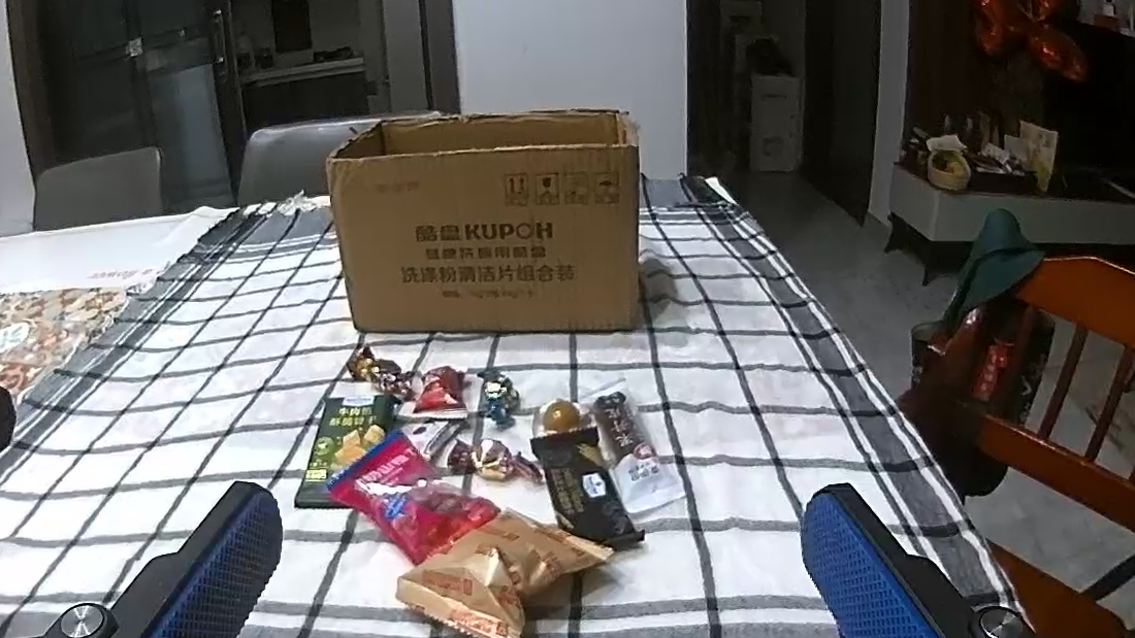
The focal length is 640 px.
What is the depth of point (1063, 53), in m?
1.734
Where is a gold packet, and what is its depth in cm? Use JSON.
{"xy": [503, 568], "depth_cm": 24.7}
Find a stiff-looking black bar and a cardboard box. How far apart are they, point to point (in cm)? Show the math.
Stiff-looking black bar: pixel (585, 485), depth ≈ 33.0 cm
Cardboard box: pixel (492, 248), depth ≈ 47.2 cm
Gap across the image ≈ 15.0 cm
Depth gap = 47.2 - 33.0 = 14.2 cm
Total distance = √(gap across the image² + depth gap²) = √(15.0² + 14.2²) = 20.7 cm
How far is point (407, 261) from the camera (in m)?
0.482
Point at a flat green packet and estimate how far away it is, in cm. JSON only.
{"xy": [343, 444], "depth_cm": 36.0}
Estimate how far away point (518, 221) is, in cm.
46.0
